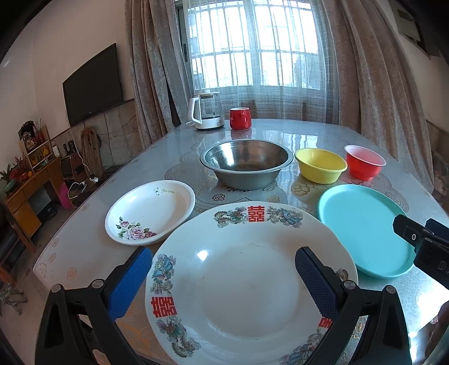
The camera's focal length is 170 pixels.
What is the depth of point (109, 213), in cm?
23.5
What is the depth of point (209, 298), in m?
0.14
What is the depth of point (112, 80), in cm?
100.5
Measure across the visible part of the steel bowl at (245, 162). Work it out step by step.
Physical span: about 14.4 cm
Opposite edges: (202, 164), (289, 164)
Span in pixels = 289 - 202 = 87 px
